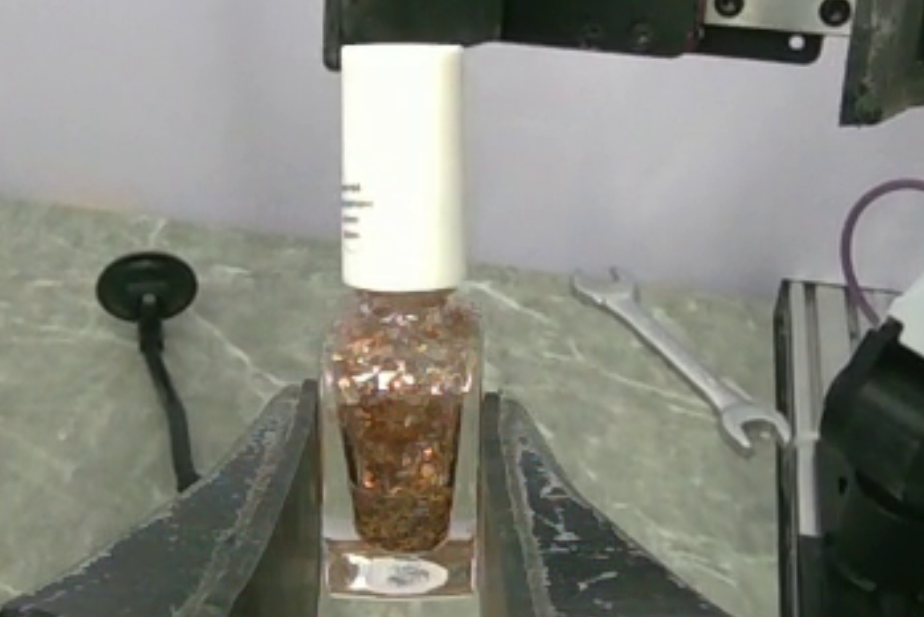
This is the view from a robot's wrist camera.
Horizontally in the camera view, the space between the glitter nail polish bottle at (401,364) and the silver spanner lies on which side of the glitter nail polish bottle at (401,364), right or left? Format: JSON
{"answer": "right"}

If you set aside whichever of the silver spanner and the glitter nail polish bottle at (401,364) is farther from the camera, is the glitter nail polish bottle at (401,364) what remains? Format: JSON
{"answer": "yes"}

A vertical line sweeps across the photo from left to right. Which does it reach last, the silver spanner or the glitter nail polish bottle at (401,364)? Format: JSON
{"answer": "the silver spanner"}

